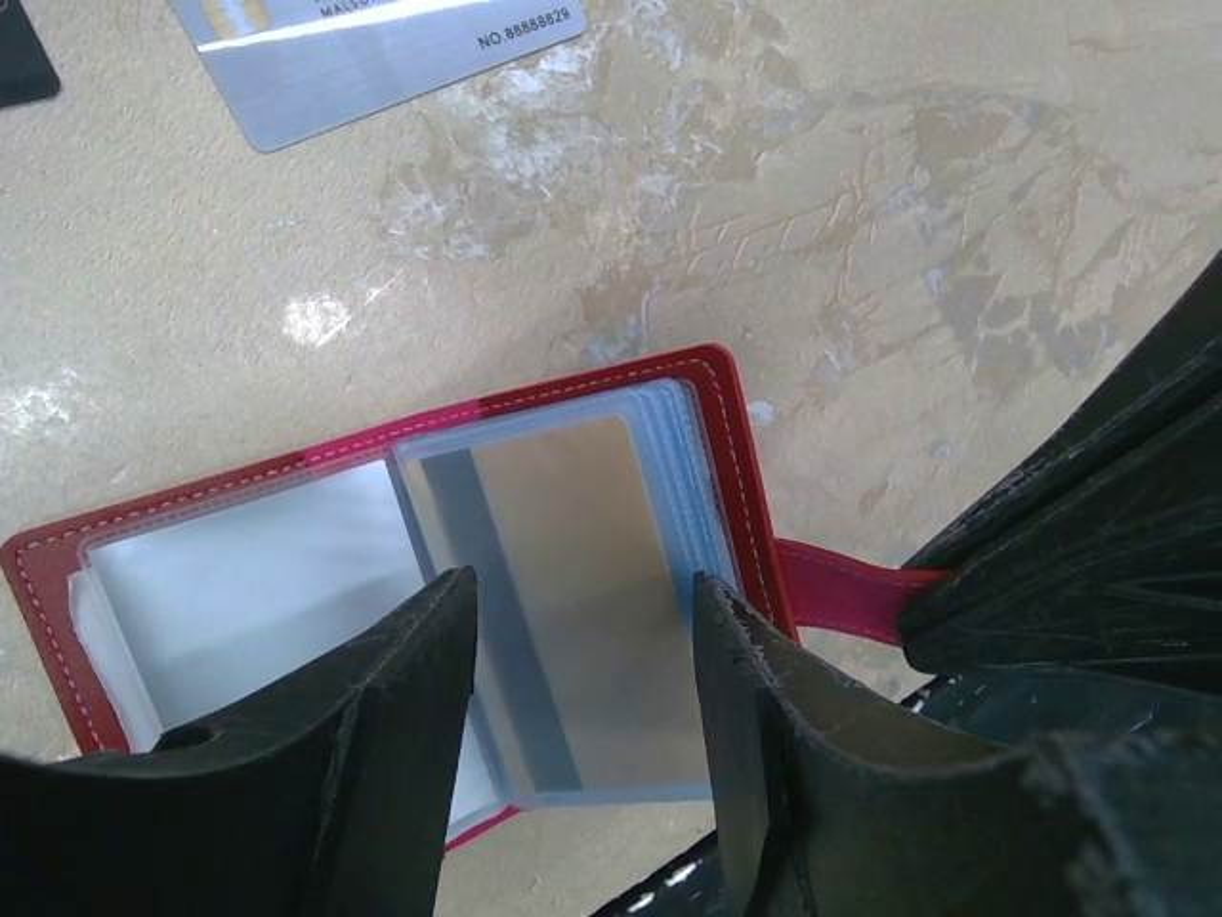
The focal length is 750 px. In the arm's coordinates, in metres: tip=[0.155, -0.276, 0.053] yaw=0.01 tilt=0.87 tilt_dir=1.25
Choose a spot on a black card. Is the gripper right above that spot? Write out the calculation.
Black card: pixel (35, 71)
Where the gripper would land: (570, 581)
Gap right in the picture ≈ -0.098 m
Gap up in the picture ≈ 0.098 m
Picture right, in the arm's axes = (cos(yaw), sin(yaw)) = (cos(0.01), sin(0.01)) = (1.000, 0.010)
Picture up, in the arm's axes = (-sin(yaw), cos(yaw)) = (-0.010, 1.000)
Move = gap right · picture right + gap up · picture up = -0.098 · (1.000, 0.010) + 0.098 · (-0.010, 1.000) = (-0.099, 0.097) m
Goal = tip + move = (0.155, -0.276) + (-0.099, 0.097) = (0.056, -0.179) m
Length of the move = √((-0.099)² + 0.097²) = 0.139 m
Lined up (within 0.02 m)? 0.139 ≥ 0.02, so no
